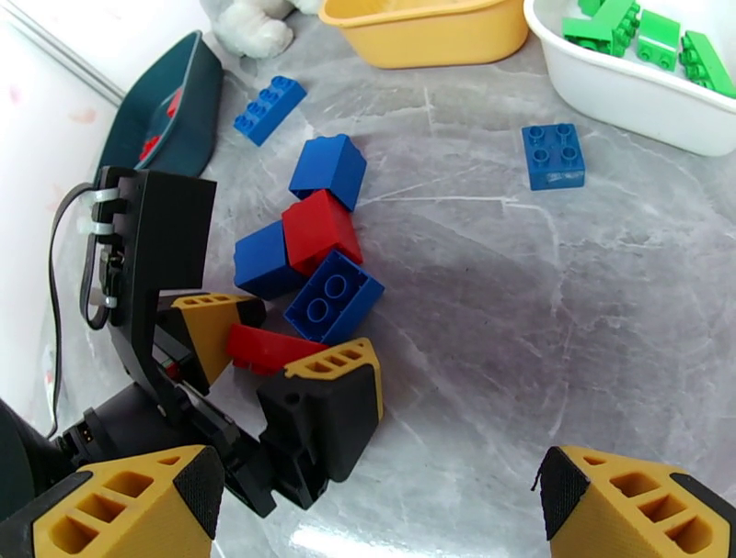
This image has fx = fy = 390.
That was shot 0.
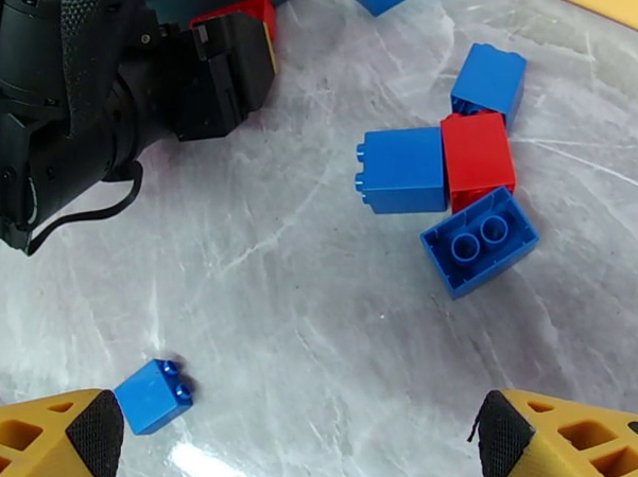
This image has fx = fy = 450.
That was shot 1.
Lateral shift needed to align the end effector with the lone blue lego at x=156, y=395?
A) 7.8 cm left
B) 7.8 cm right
A
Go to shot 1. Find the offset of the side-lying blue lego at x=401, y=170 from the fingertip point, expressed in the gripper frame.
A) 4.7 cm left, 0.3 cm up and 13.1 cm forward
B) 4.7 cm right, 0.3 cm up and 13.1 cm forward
B
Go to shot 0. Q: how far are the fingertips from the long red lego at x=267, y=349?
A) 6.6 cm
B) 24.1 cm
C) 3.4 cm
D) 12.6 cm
D
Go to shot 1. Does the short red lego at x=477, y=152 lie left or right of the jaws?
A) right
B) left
A
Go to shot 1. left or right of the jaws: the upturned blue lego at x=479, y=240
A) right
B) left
A
